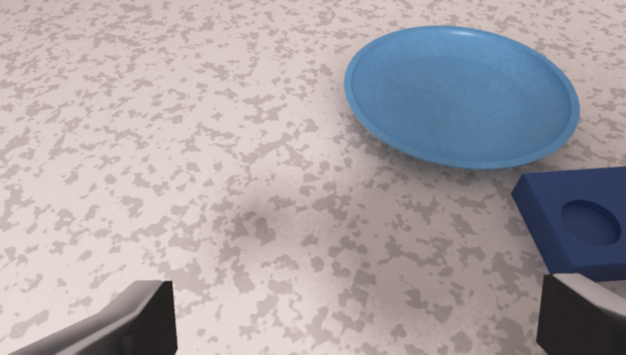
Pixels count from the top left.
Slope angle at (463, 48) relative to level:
27 deg
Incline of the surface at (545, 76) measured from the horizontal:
39 deg
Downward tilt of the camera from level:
50 deg
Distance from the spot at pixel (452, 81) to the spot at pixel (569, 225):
14cm
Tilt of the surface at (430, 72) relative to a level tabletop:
0 deg
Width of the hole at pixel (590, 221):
3cm
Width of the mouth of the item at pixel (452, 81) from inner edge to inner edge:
14cm
